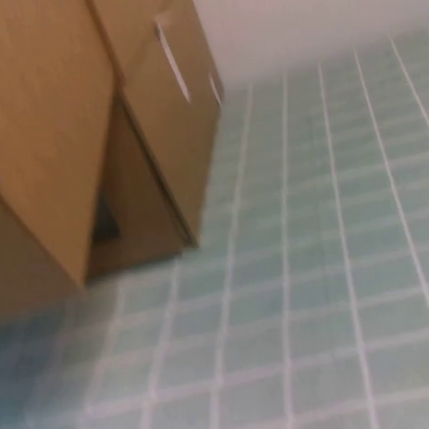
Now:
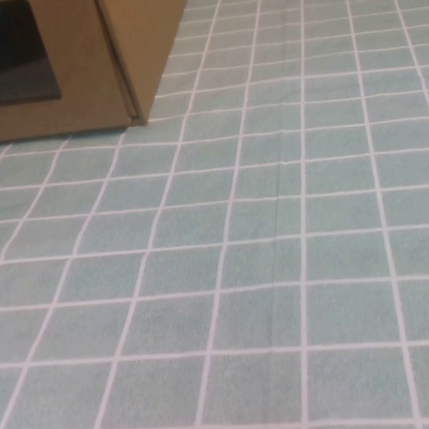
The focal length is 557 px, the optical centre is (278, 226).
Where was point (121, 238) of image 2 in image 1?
[189, 365]
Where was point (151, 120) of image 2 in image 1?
[201, 240]
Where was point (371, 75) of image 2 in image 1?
[398, 163]
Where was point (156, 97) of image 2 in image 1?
[203, 216]
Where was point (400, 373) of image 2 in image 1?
out of view
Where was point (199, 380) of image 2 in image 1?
out of view
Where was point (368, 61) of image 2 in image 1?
[393, 150]
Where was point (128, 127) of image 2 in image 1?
[182, 249]
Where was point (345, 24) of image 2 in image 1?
[366, 115]
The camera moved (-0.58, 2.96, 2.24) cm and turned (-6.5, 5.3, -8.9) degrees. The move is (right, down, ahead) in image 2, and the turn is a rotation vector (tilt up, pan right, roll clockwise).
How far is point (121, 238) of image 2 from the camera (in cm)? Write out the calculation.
In image 1: (189, 365)
Lens distortion: small
Without the rotation = (189, 365) rotated by (6.5, -5.3, 8.9) degrees = (122, 283)
Shift in y = 283 − 238 = 45 px
Pixels from centre = 283 − 226 = 57 px
Depth = (focal length × move down − pixels from centre × move ahead) / shift = (557 × 2.96 − 57 × 2.24) / 45 = (1648.72 − 127.68) / 45 = 1521.04 / 45 = 33.8 cm
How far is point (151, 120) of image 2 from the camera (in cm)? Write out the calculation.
In image 1: (201, 240)
Lens distortion: small
Without the rotation = (201, 240) rotated by (6.5, -5.3, 8.9) degrees = (151, 160)
Shift in y = 160 − 120 = 40 px
Pixels from centre = 160 − 226 = -66 px
Depth = (focal length × move down − pixels from centre × move ahead) / shift = (557 × 2.96 − (-66) × 2.24) / 40 = (1648.72 − (-147.84)) / 40 = 1796.56 / 40 = 44.9 cm
